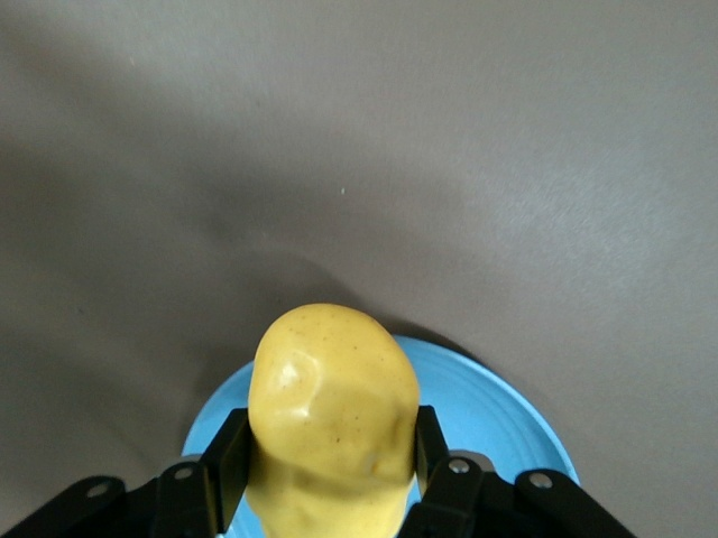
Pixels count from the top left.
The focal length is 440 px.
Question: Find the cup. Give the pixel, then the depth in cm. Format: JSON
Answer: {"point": null, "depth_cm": null}

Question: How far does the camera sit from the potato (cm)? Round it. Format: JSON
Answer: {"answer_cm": 13}

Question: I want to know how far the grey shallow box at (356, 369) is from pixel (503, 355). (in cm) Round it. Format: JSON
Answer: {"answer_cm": null}

